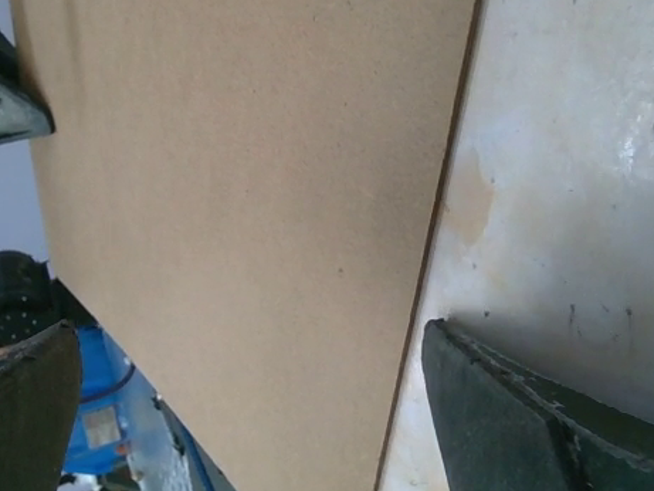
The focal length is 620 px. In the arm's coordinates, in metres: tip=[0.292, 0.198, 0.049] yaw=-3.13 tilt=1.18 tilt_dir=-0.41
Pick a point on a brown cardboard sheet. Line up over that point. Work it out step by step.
Brown cardboard sheet: at (241, 36)
Going straight down, the gripper lands at: (385, 299)
Gap right in the picture: about -0.071 m
Gap up in the picture: about 0.058 m
Picture right, in the arm's axes = (cos(yaw), sin(yaw)) = (cos(-3.13), sin(-3.13)) = (-1.000, -0.012)
Picture up, in the arm's axes = (-sin(yaw), cos(yaw)) = (0.012, -1.000)
Move = gap right * picture right + gap up * picture up = -0.071 * (-1.000, -0.012) + 0.058 * (0.012, -1.000) = (0.072, -0.057) m
Target = tip + move = (0.292, 0.198) + (0.072, -0.057) = (0.364, 0.141) m
Length of the move = sqrt(0.072^2 + (-0.057)^2) = 0.092 m
Lined up to begin with (within 0.02 m)? 0.092 >= 0.02, so no
